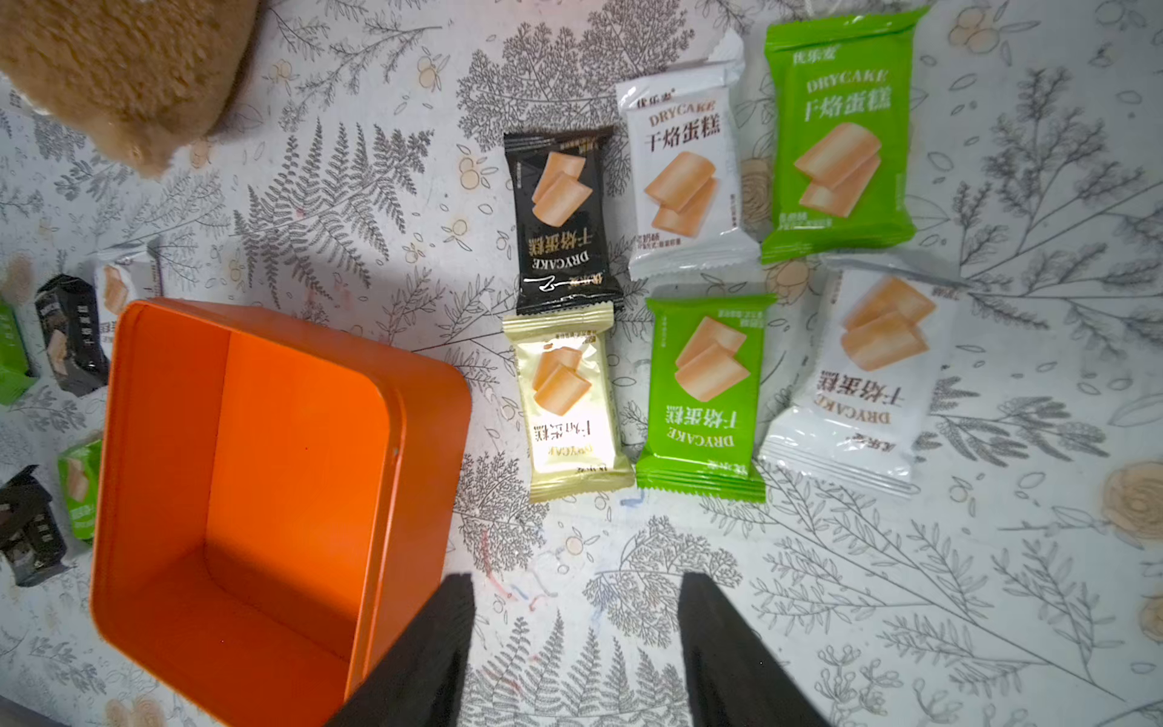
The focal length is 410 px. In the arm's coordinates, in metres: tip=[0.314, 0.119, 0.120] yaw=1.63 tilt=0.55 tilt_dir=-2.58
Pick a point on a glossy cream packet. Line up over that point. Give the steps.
Glossy cream packet: pixel (559, 341)
Going straight down, the gripper lands at: (637, 486)
Error right in the picture ≈ -0.034 m
Error up in the picture ≈ 0.061 m
Picture right, in the arm's axes = (cos(yaw), sin(yaw)) = (cos(1.63), sin(1.63)) = (-0.059, 0.998)
Picture up, in the arm's axes = (-sin(yaw), cos(yaw)) = (-0.998, -0.059)
Move = error right × picture right + error up × picture up = -0.034 × (-0.059, 0.998) + 0.061 × (-0.998, -0.059) = (-0.059, -0.038) m
Goal = tip + move = (0.314, 0.119) + (-0.059, -0.038) = (0.255, 0.081) m
Length of the move = √((-0.059)² + (-0.038)²) = 0.070 m
Lined up already (within 0.02 m)? 0.070 ≥ 0.02, so no
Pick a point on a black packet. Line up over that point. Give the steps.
Black packet: pixel (563, 253)
Going straight down, the gripper lands at: (637, 486)
Error right in the picture ≈ -0.033 m
Error up in the picture ≈ 0.098 m
Picture right, in the arm's axes = (cos(yaw), sin(yaw)) = (cos(1.63), sin(1.63)) = (-0.059, 0.998)
Picture up, in the arm's axes = (-sin(yaw), cos(yaw)) = (-0.998, -0.059)
Move = error right × picture right + error up × picture up = -0.033 × (-0.059, 0.998) + 0.098 × (-0.998, -0.059) = (-0.096, -0.039) m
Goal = tip + move = (0.314, 0.119) + (-0.096, -0.039) = (0.218, 0.080) m
Length of the move = √((-0.096)² + (-0.039)²) = 0.104 m
Lined up already (within 0.02 m)? 0.104 ≥ 0.02, so no
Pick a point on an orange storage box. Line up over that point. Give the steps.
Orange storage box: pixel (280, 463)
Going straight down, the gripper lands at: (637, 486)
Error right in the picture ≈ -0.229 m
Error up in the picture ≈ -0.007 m (measured in the arm's xy plane; from this camera angle, the point appears above the landing spot)
Picture right, in the arm's axes = (cos(yaw), sin(yaw)) = (cos(1.63), sin(1.63)) = (-0.059, 0.998)
Picture up, in the arm's axes = (-sin(yaw), cos(yaw)) = (-0.998, -0.059)
Move = error right × picture right + error up × picture up = -0.229 × (-0.059, 0.998) + (-0.007) × (-0.998, -0.059) = (0.020, -0.228) m
Goal = tip + move = (0.314, 0.119) + (0.020, -0.228) = (0.334, -0.109) m
Length of the move = √(0.020² + (-0.228)²) = 0.229 m
Lined up already (within 0.02 m)? 0.229 ≥ 0.02, so no
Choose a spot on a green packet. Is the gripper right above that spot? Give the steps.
Green packet: pixel (842, 62)
Going straight down, the gripper lands at: (637, 486)
Error right in the picture ≈ 0.077 m
Error up in the picture ≈ 0.158 m
Picture right, in the arm's axes = (cos(yaw), sin(yaw)) = (cos(1.63), sin(1.63)) = (-0.059, 0.998)
Picture up, in the arm's axes = (-sin(yaw), cos(yaw)) = (-0.998, -0.059)
Move = error right × picture right + error up × picture up = 0.077 × (-0.059, 0.998) + 0.158 × (-0.998, -0.059) = (-0.162, 0.068) m
Goal = tip + move = (0.314, 0.119) + (-0.162, 0.068) = (0.152, 0.187) m
Length of the move = √((-0.162)² + 0.068²) = 0.176 m
Lined up (within 0.02 m)? 0.176 ≥ 0.02, so no
